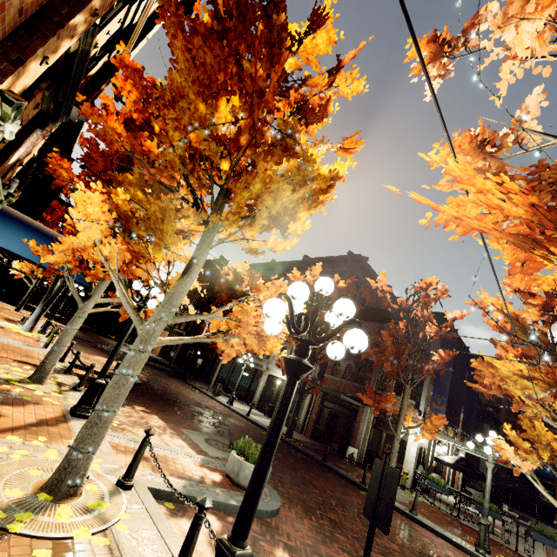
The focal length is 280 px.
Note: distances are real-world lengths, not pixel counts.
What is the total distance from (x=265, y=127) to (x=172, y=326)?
35527 mm

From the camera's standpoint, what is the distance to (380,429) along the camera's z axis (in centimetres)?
1642

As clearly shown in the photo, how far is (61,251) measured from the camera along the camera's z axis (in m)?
7.43

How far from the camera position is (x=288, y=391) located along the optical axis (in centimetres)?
302

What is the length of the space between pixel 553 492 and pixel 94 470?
107ft

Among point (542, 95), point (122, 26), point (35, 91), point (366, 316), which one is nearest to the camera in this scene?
point (542, 95)

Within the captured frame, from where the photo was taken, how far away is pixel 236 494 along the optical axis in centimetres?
581

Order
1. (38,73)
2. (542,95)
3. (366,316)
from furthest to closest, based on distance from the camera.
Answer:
(366,316) > (38,73) > (542,95)

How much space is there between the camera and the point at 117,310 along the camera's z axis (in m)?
9.47

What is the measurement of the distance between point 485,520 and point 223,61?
14.8 m

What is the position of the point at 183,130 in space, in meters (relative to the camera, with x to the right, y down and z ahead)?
(-1.65, -2.57, 4.83)

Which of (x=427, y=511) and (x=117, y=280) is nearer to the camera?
(x=117, y=280)

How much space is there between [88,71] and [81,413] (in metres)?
8.57

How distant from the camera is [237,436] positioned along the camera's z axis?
11.6 metres

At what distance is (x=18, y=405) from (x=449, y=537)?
504 inches

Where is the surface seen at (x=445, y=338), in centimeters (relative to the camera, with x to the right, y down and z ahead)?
(986, 358, 1648)

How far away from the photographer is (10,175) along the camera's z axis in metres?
7.02

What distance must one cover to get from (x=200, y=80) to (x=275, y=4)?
7.71 feet

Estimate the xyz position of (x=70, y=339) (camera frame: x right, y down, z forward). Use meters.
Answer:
(-6.13, 1.80, 8.19)

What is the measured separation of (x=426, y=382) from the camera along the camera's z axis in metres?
15.8

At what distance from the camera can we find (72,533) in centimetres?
313

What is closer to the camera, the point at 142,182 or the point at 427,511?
the point at 142,182

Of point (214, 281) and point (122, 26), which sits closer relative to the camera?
point (122, 26)
